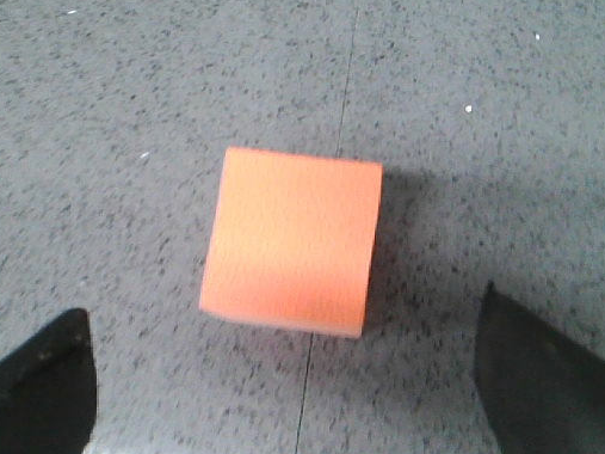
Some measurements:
- depth reading for the orange cube: 21.6 centimeters.
- the orange cube width across: 5.8 centimeters.
